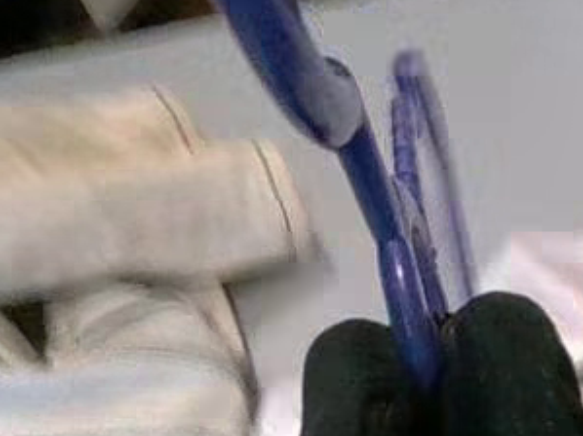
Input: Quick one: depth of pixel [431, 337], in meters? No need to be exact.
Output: around 0.08 meters
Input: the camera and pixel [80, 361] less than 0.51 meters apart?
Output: yes
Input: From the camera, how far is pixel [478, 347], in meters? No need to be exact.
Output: around 0.08 meters
